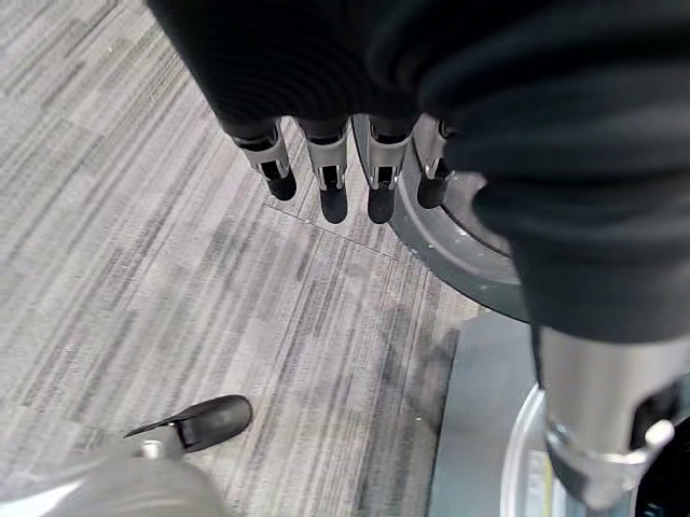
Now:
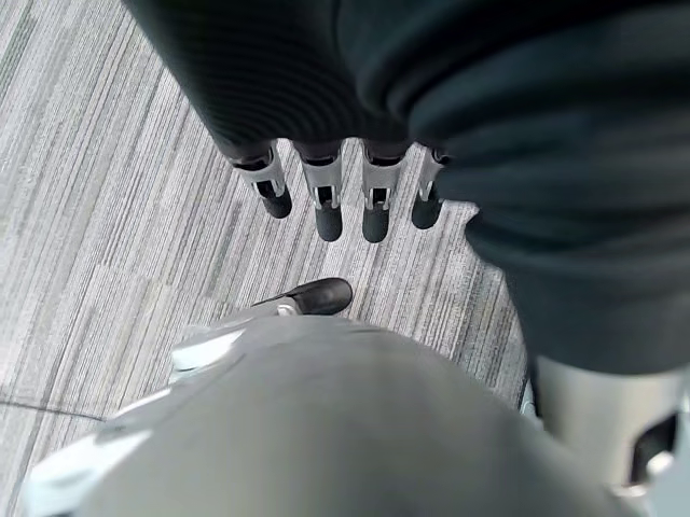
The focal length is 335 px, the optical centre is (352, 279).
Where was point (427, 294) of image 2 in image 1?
[332, 412]
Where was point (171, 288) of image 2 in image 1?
[29, 409]
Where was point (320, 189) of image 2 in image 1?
moved
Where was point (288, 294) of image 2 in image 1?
[175, 419]
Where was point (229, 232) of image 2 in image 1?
[116, 343]
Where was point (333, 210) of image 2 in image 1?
moved
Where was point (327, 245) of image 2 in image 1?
[230, 358]
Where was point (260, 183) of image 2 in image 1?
moved
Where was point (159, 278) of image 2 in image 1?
[14, 397]
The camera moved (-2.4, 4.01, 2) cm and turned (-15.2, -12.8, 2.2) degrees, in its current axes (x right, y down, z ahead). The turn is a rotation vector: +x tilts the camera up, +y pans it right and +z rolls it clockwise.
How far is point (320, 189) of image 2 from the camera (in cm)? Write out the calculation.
In image 1: it moved, so can't triangulate
Depth by eye ≈ 15.5 cm
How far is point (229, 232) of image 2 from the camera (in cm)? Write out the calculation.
In image 1: (116, 343)
Lens distortion: small
With the camera's turn undone = (116, 343) rotated by (15.2, 12.8, -2.2) degrees = (218, 257)
Shift in y = 257 − 232 = 25 px
Pixels from centre = 257 − 279 = -22 px
Depth = (focal length × move down − pixels from centre × move ahead) / shift = (335 × 4.01 − (-22) × 2) / 25 = (1343.35 − (-44)) / 25 = 1387.35 / 25 = 55.5 cm
